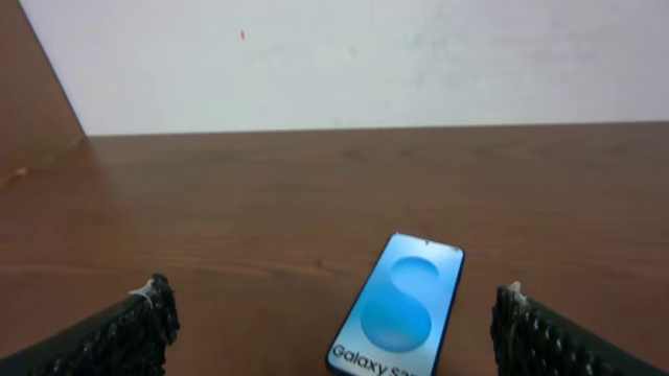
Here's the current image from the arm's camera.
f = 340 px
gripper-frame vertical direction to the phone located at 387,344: down
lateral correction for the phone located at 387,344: right
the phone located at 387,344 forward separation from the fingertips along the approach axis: 10.3 centimetres
